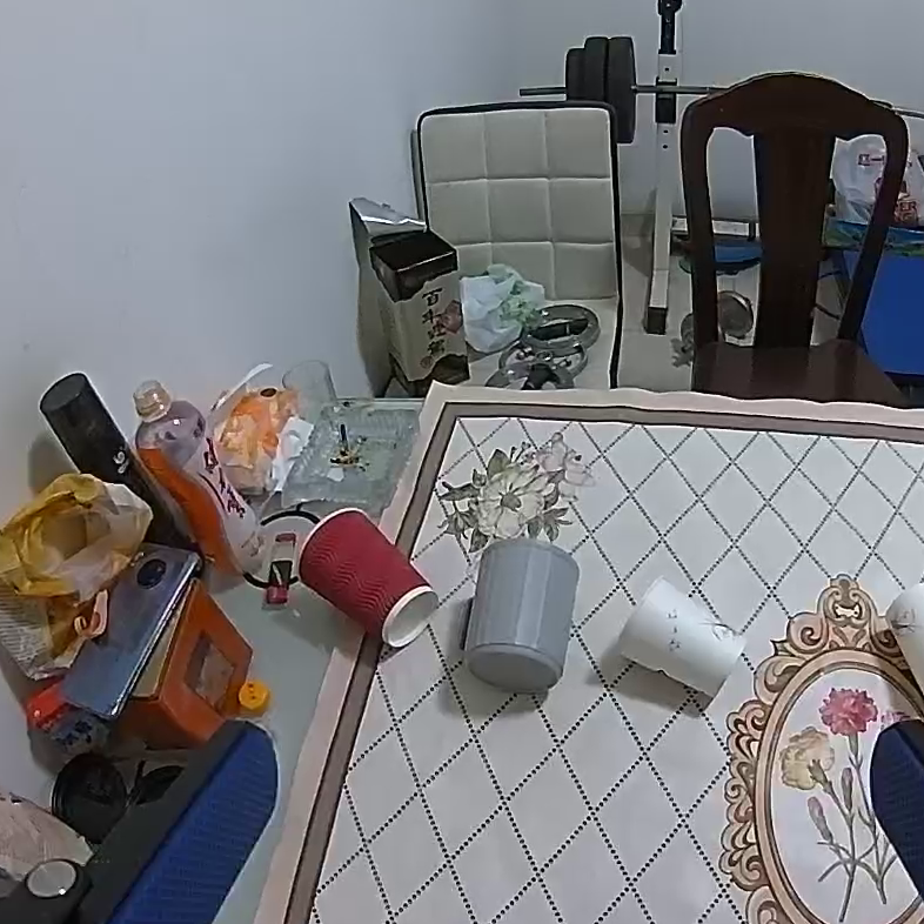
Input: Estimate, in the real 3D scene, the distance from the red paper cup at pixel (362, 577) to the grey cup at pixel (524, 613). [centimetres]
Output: 14.7 cm
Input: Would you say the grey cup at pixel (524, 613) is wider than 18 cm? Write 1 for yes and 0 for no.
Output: 0
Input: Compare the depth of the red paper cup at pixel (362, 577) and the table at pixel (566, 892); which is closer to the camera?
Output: the table
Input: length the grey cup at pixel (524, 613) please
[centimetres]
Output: 12.6 cm
